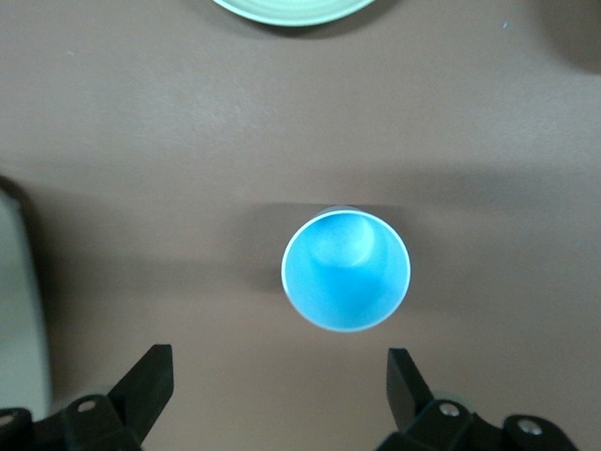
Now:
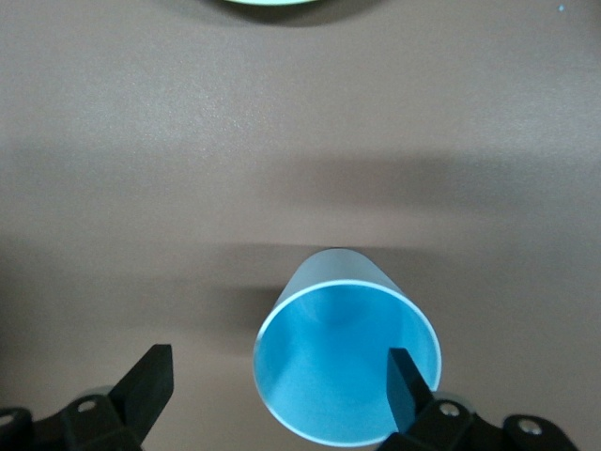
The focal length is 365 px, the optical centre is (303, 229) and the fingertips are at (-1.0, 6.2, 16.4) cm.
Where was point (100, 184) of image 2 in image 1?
[162, 157]
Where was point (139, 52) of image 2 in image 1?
[194, 58]
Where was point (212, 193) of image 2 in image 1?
[247, 164]
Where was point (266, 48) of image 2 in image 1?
[288, 55]
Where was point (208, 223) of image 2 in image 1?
[243, 187]
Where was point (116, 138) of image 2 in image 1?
[176, 122]
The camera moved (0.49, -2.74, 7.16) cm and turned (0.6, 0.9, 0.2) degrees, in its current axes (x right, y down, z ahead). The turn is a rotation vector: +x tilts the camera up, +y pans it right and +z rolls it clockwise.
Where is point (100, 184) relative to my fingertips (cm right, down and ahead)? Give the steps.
Match in image 1: (162, 157)
Lens distortion: small
With the camera's turn undone = (162, 157) rotated by (-0.6, -0.9, -0.2) degrees = (155, 161)
Shift in x = 155 - 100 = 55 px
Pixels from centre = 155 - 303 = -148 px
Depth = (focal length * move right - pixels from centre * move ahead) / shift = (365 * 0.49 - (-148) * 7.16) / 55 = (178.85 - (-1059.68)) / 55 = 1238.53 / 55 = 22.5 cm
Right of the camera = (x - centre x) * depth / focal length = (100 - 303) * 22.5 / 365 = -12.5 cm
Down from the camera = (y - centre y) * depth / focal length = (184 - 229) * 22.5 / 365 = -2.8 cm
From the fingertips = (right, down, depth) - fingertips = (-12.5, -2.8, 22.5) - (-1.0, 6.2, 16.4) = (-11.5, -9.0, 6.1) cm
Would closing now pinch that exact spot? no
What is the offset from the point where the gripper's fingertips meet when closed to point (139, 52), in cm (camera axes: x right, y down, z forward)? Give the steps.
Match in image 1: (194, 58)
Lens distortion: small
With the camera's turn undone = (194, 58) rotated by (-0.6, -0.9, -0.2) degrees = (188, 62)
Shift in x = 188 - 139 = 49 px
Pixels from centre = 188 - 303 = -115 px
Depth = (focal length * move right - pixels from centre * move ahead) / shift = (365 * 0.49 - (-115) * 7.16) / 49 = (178.85 - (-823.4)) / 49 = 1002.25 / 49 = 20.5 cm
Right of the camera: about -9.3 cm
Down from the camera: about -10.0 cm
From the fingertips = (right, down, depth) - fingertips = (-9.3, -10.0, 20.5) - (-1.0, 6.2, 16.4) = (-8.3, -16.2, 4.1) cm
Would closing now pinch that exact spot? no
